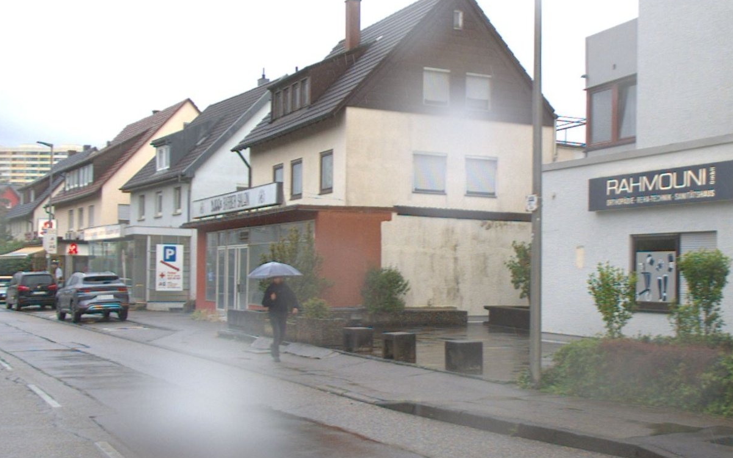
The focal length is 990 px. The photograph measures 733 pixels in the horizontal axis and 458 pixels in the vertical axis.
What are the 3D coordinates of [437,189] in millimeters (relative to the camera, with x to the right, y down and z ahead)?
(2297, -1227, 31637)

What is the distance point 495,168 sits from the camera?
32.7m

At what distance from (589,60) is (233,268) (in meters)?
15.2

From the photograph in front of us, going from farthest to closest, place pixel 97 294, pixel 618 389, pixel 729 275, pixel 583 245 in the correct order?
1. pixel 97 294
2. pixel 583 245
3. pixel 729 275
4. pixel 618 389

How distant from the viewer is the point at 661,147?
17.5 metres

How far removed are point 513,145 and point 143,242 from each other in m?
23.6

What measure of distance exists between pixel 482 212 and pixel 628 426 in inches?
777

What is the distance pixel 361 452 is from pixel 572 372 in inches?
203

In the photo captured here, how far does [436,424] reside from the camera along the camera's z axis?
10363mm

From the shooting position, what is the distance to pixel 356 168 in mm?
30587

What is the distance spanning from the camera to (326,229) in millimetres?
26901

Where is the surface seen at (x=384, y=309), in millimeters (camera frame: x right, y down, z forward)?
(485, 2101, 26919)

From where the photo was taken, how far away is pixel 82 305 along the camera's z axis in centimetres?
3526

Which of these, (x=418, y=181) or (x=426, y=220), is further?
(x=418, y=181)

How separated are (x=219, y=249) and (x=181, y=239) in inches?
418

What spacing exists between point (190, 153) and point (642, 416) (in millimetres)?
41465

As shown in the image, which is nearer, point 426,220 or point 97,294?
point 426,220

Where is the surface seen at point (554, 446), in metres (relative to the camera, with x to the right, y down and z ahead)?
(1.74, 1.92, 8.98)

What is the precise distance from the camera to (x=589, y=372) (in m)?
12.0

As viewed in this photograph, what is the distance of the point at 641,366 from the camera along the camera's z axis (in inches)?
438

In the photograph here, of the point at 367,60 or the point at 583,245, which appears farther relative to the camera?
the point at 367,60

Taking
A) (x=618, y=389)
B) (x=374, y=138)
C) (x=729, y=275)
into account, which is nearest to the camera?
(x=618, y=389)

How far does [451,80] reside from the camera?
32.1 meters
